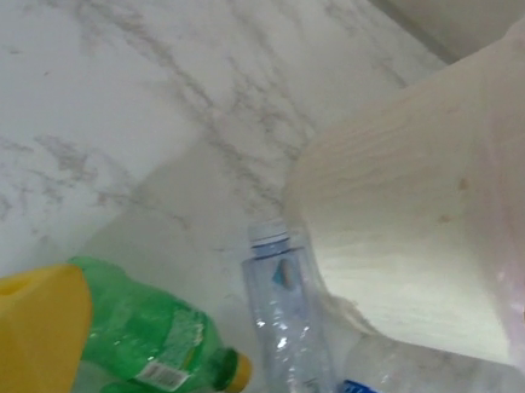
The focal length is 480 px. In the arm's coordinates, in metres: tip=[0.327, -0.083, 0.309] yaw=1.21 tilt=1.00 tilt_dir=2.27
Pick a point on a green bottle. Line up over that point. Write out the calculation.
Green bottle: pixel (146, 335)
Spot straight below the gripper: (44, 290)
Error right in the picture ≈ 0.054 m
Error up in the picture ≈ -0.027 m
Picture right, in the arm's axes = (cos(yaw), sin(yaw)) = (cos(1.21), sin(1.21)) = (0.353, 0.936)
Picture up, in the arm's axes = (-sin(yaw), cos(yaw)) = (-0.936, 0.353)
Move = error right × picture right + error up × picture up = 0.054 × (0.353, 0.936) + (-0.027) × (-0.936, 0.353) = (0.044, 0.041) m
Target = tip + move = (0.327, -0.083) + (0.044, 0.041) = (0.371, -0.042) m
Length of the move = √(0.044² + 0.041²) = 0.060 m
Lined up before the move (within 0.02 m)? 0.060 ≥ 0.02, so no
